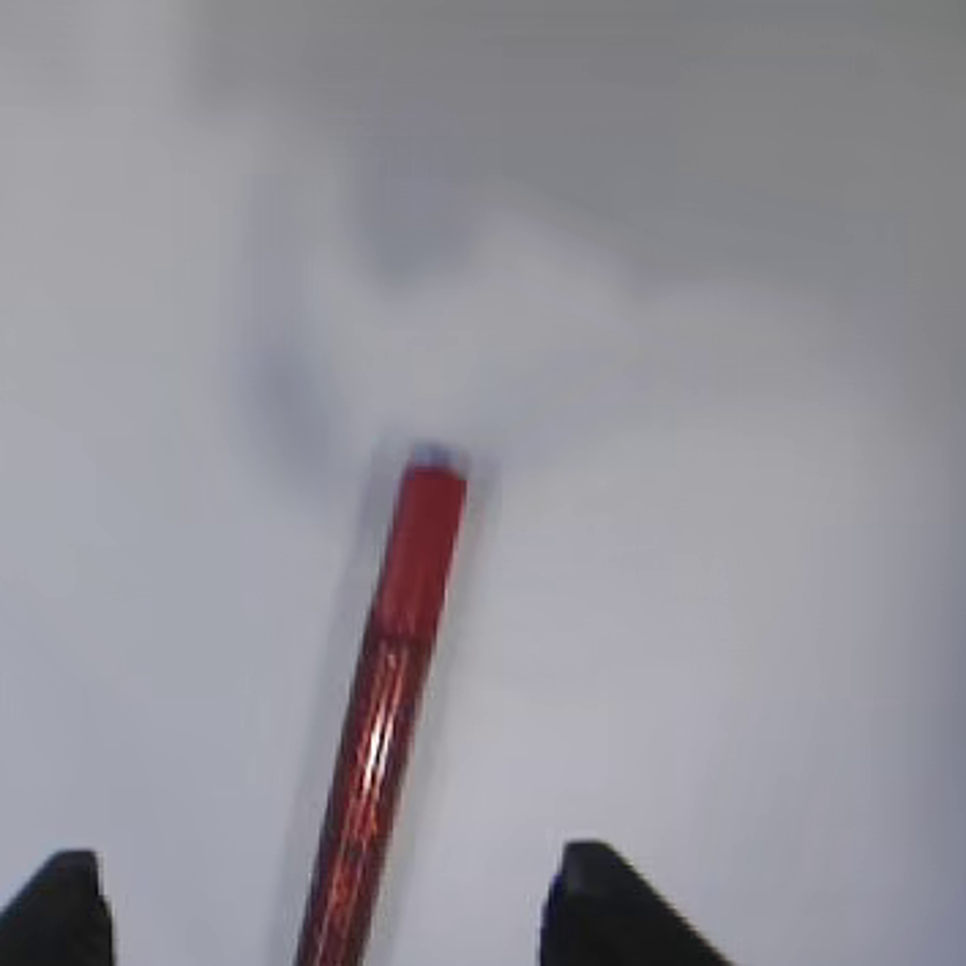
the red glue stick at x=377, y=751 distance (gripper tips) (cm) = 14
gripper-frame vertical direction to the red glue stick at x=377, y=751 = down
